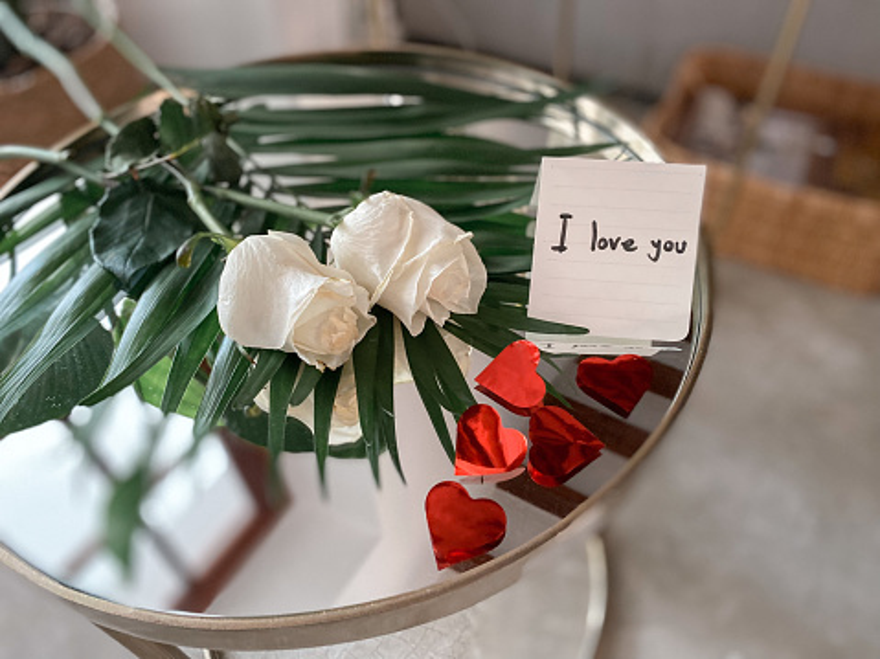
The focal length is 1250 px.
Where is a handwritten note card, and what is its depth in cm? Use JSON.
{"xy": [616, 246], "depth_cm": 57.0}
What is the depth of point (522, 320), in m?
0.58
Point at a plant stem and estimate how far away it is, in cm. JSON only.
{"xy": [272, 206], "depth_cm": 61.7}
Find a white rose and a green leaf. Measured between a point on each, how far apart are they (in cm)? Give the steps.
White rose: at (410, 259), depth ≈ 54.1 cm
Green leaf: at (316, 81), depth ≈ 71.6 cm
Offset in the image plane ≈ 12.6 cm
Depth offset = 71.6 − 54.1 = 17.5 cm
Straight-line distance = √(offset in the image plane² + depth offset²) = √(12.6² + 17.5²) = 21.6 cm
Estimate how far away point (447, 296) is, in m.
0.55
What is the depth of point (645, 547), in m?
0.94
